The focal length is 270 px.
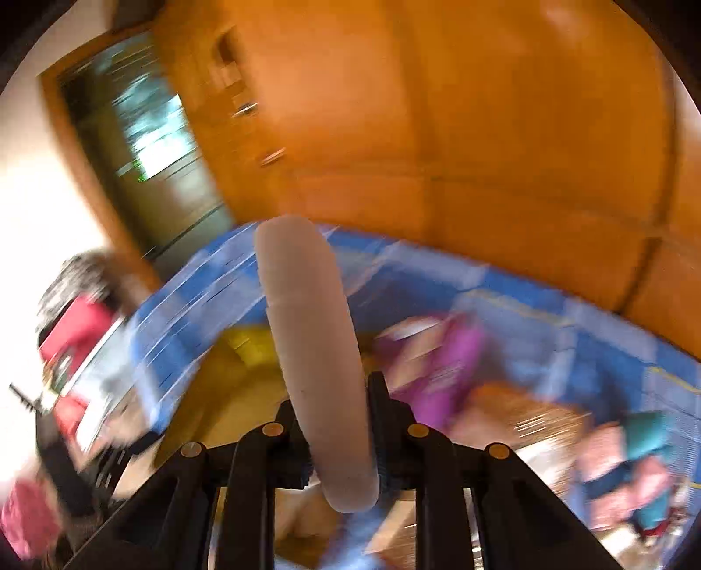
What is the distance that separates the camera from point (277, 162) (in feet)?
1.93

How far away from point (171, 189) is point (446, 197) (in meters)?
3.48

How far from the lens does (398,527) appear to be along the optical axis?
0.618 feet

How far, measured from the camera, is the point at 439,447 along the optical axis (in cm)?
6.6

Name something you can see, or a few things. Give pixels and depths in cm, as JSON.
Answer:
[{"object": "long pale-pink soft roll", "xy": [311, 333], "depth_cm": 7.4}]

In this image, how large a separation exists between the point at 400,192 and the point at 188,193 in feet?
11.25

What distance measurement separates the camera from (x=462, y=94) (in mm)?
251

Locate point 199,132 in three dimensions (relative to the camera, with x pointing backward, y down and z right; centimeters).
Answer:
(-128.2, -111.3, -93.5)

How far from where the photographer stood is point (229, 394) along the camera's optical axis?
14.59 inches

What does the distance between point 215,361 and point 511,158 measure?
1.748 ft

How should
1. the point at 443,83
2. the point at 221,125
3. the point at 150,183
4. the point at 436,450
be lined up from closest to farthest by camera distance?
the point at 436,450 < the point at 443,83 < the point at 221,125 < the point at 150,183

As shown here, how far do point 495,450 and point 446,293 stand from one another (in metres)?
0.35

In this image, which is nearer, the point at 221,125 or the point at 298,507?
the point at 298,507

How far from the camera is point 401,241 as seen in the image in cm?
50.7

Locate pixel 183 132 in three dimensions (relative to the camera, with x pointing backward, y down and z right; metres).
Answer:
(-2.525, -2.278, -2.126)

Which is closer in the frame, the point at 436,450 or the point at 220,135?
the point at 436,450

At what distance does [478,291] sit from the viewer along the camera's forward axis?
37.8 centimetres

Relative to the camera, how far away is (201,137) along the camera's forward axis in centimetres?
130.5
